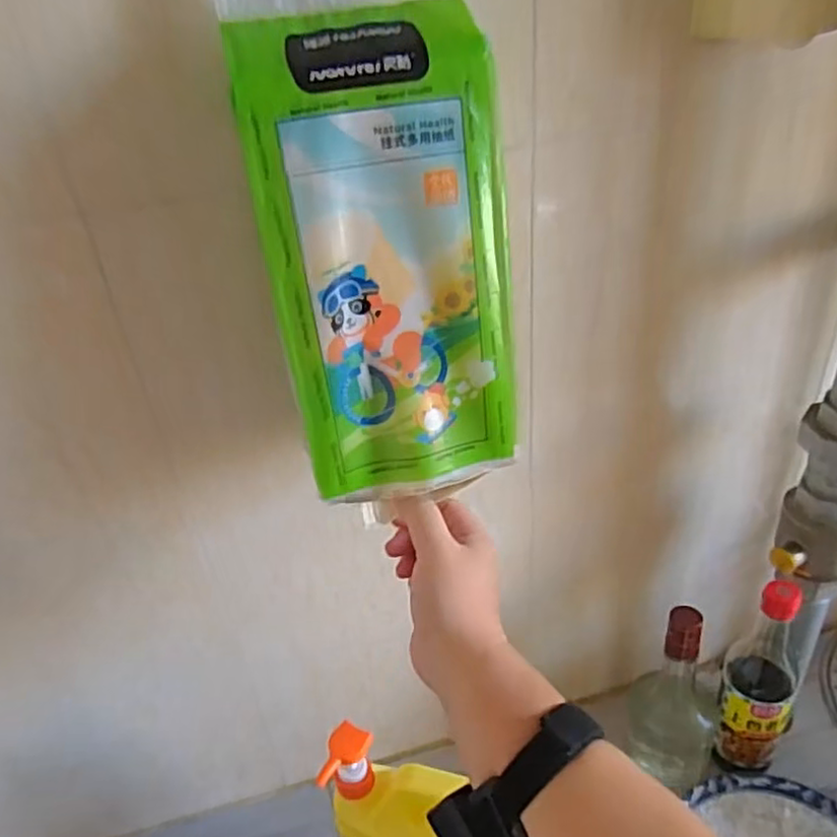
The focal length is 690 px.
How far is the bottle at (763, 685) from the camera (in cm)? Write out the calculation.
Opposite edges: (772, 577), (753, 771)
Actual size ≈ 19.4 cm
Size in pixels = √((772 − 753)² + (771 − 577)²) = 195 px
Distance = focal length × actual size / size in pixels = 690 × 19.4 / 195 = 68.6 cm
